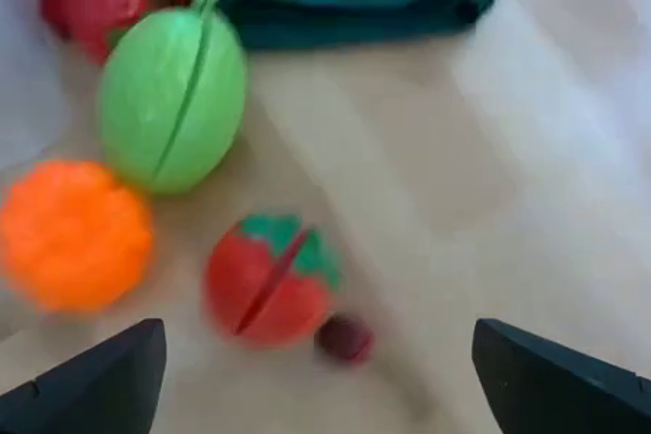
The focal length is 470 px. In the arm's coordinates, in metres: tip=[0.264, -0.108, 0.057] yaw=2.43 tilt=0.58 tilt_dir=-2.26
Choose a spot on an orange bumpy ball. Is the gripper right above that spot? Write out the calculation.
Orange bumpy ball: at (74, 222)
Where the gripper would land: (323, 347)
Gap right in the picture: about -0.079 m
Gap up in the picture: about 0.038 m
Picture right, in the arm's axes = (cos(yaw), sin(yaw)) = (cos(2.43), sin(2.43)) = (-0.757, 0.653)
Picture up, in the arm's axes = (-sin(yaw), cos(yaw)) = (-0.653, -0.757)
Move = gap right * picture right + gap up * picture up = -0.079 * (-0.757, 0.653) + 0.038 * (-0.653, -0.757) = (0.035, -0.080) m
Target = tip + move = (0.264, -0.108) + (0.035, -0.080) = (0.299, -0.188) m
Length of the move = sqrt(0.035^2 + (-0.080)^2) = 0.087 m
Lined up (within 0.02 m)? 0.087 >= 0.02, so no
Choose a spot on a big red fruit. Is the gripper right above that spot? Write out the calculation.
Big red fruit: at (272, 272)
Where the gripper would land: (323, 347)
Gap right in the picture: about -0.016 m
Gap up in the picture: about 0.022 m
Picture right, in the arm's axes = (cos(yaw), sin(yaw)) = (cos(2.43), sin(2.43)) = (-0.757, 0.653)
Picture up, in the arm's axes = (-sin(yaw), cos(yaw)) = (-0.653, -0.757)
Move = gap right * picture right + gap up * picture up = -0.016 * (-0.757, 0.653) + 0.022 * (-0.653, -0.757) = (-0.002, -0.027) m
Target = tip + move = (0.264, -0.108) + (-0.002, -0.027) = (0.262, -0.135) m
Length of the move = sqrt((-0.002)^2 + (-0.027)^2) = 0.027 m
Lined up (within 0.02 m)? 0.027 >= 0.02, so no
